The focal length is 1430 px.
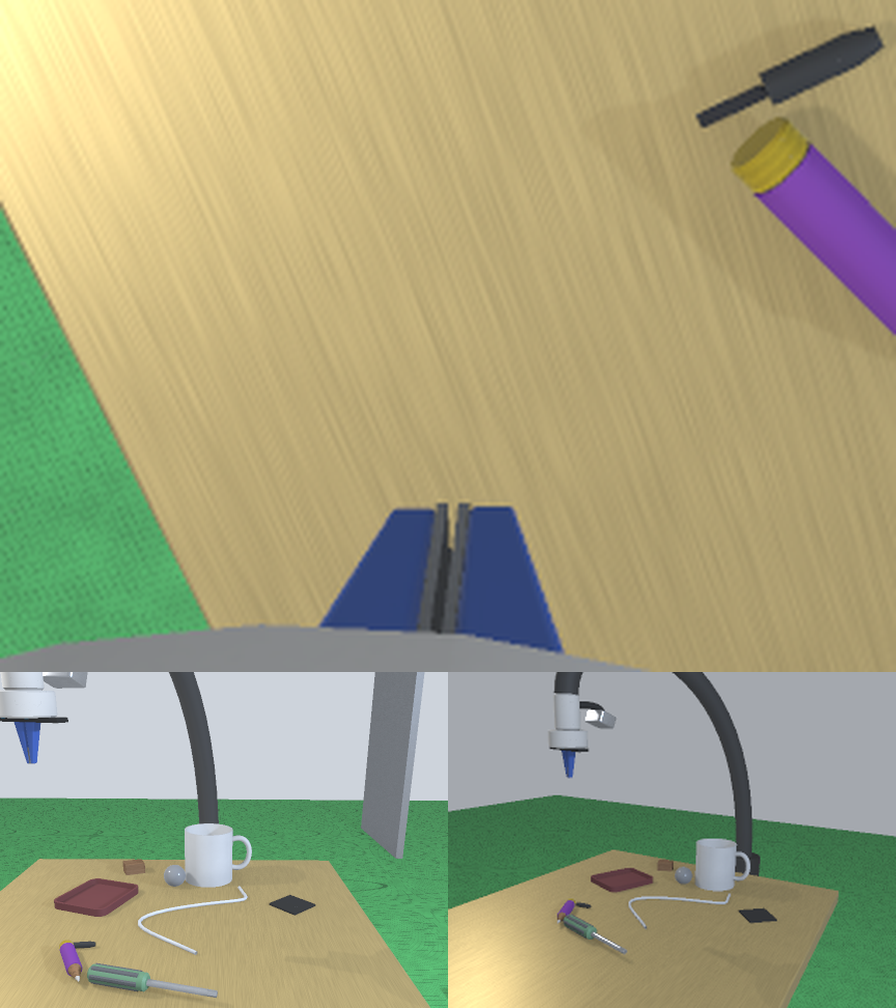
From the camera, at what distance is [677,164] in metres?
0.35

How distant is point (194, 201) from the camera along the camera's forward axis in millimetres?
368

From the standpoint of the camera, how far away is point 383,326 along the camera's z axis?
378 mm

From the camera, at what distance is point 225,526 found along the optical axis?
0.41 metres

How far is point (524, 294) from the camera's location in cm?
37.1

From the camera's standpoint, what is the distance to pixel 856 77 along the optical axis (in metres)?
0.34

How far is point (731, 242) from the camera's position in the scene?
360mm

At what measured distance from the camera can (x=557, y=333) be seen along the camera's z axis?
0.38m
